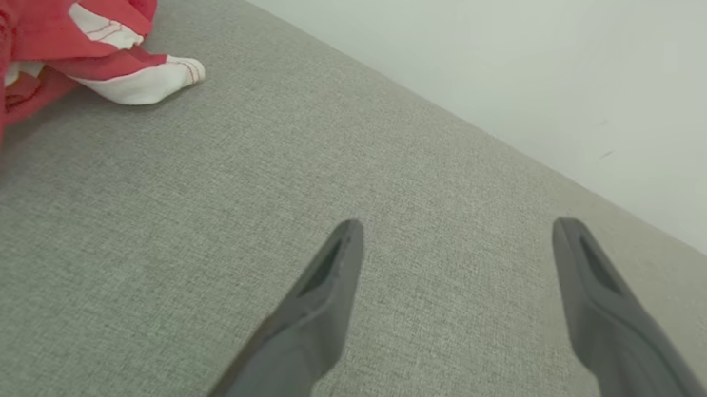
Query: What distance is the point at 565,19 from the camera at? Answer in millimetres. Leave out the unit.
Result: 537
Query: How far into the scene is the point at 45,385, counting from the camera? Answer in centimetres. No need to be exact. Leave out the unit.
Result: 17
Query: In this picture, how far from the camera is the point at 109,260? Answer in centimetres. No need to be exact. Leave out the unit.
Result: 21
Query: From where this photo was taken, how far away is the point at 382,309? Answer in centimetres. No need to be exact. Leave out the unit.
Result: 23
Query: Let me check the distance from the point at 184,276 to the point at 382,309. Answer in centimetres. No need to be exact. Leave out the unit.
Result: 9
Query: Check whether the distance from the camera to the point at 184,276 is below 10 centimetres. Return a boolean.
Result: false
